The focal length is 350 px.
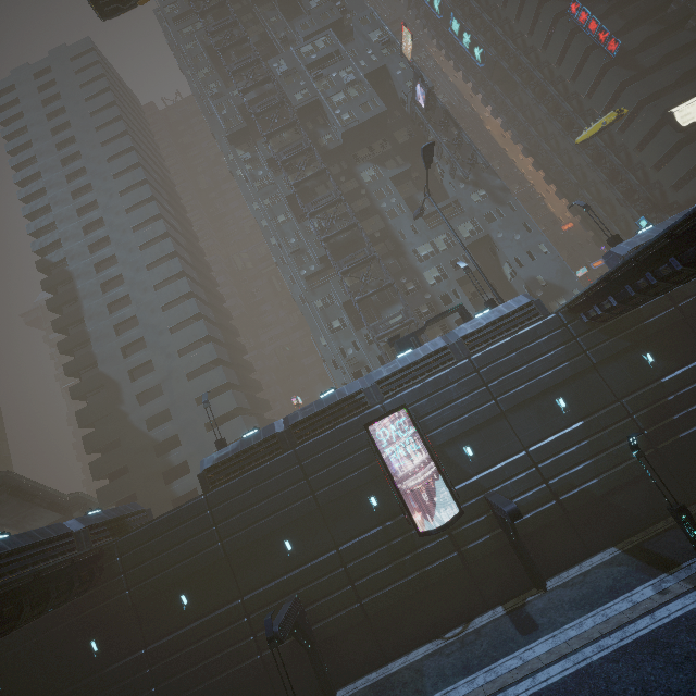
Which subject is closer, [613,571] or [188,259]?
[613,571]

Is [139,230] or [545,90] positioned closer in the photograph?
[139,230]

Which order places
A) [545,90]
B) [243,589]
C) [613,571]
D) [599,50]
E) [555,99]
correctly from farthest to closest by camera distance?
[545,90], [555,99], [599,50], [243,589], [613,571]

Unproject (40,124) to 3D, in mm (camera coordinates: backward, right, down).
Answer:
(-49594, -43782, -31848)

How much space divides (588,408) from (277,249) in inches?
1445

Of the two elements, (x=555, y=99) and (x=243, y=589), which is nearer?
(x=243, y=589)

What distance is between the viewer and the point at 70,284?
142ft

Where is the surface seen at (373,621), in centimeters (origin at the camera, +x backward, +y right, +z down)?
(-1856, 136, 1459)

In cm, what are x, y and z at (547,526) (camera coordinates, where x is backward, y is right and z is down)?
(-1870, 1073, 961)

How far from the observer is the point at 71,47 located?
173 ft

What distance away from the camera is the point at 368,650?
720 inches

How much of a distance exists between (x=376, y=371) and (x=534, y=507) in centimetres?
1144

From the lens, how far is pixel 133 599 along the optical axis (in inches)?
786

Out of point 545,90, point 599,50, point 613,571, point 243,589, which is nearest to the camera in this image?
point 613,571

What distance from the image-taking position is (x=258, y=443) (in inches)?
851

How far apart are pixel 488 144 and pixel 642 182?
35984 mm

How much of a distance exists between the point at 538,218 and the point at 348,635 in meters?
71.2

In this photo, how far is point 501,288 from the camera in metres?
41.1

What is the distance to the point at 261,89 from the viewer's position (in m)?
46.6

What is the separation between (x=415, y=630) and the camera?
18266 mm

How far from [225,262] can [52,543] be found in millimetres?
68234

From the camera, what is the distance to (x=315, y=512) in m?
20.2

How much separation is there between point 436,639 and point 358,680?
4.54 metres
